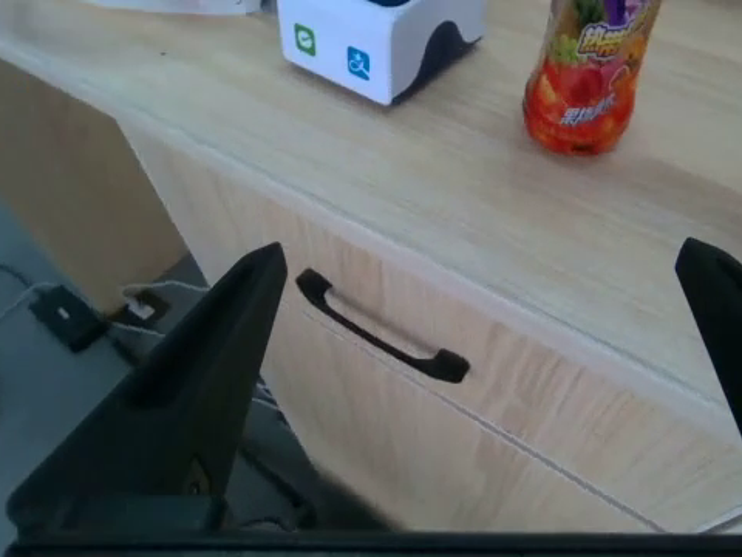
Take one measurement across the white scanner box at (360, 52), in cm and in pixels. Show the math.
True span: about 12.4 cm
Endpoints: (283, 52), (464, 52)
Apparent span = 464 - 283 = 181 px
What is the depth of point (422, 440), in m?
0.500
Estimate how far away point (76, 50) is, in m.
0.374
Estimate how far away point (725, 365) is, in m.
0.103
